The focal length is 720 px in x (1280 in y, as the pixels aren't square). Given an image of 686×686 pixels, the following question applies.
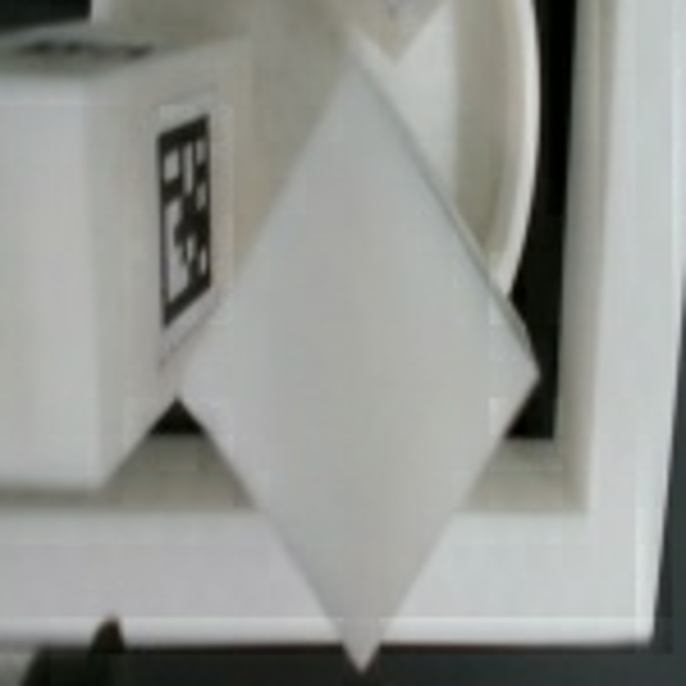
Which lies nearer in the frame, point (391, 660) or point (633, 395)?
point (633, 395)

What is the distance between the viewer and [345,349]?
0.324 feet

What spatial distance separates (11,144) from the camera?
103 millimetres

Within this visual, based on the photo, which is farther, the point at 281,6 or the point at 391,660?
the point at 391,660

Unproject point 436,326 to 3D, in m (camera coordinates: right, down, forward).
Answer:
(0.013, -0.001, 0.098)

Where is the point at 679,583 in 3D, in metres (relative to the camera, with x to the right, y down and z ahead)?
(0.102, 0.041, 0.214)

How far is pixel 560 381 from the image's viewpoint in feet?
0.649

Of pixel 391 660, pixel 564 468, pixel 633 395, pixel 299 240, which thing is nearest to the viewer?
pixel 299 240

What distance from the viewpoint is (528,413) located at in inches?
8.00

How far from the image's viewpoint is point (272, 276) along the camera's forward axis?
0.319 ft

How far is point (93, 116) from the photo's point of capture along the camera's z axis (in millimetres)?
104

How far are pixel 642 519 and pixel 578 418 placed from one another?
21 millimetres

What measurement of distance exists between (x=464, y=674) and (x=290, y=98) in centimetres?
11.0

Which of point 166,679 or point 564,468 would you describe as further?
point 166,679

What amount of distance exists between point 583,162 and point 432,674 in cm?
9.7

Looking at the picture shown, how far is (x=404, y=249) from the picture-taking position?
96 mm

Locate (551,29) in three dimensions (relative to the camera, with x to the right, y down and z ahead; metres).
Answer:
(0.054, -0.046, 0.185)

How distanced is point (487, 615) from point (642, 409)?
0.158ft

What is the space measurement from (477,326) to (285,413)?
0.089ft

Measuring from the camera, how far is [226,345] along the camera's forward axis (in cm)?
9.9

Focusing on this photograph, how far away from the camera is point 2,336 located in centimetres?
10.8

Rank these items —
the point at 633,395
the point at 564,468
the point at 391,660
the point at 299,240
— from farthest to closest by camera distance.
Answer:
the point at 391,660, the point at 564,468, the point at 633,395, the point at 299,240
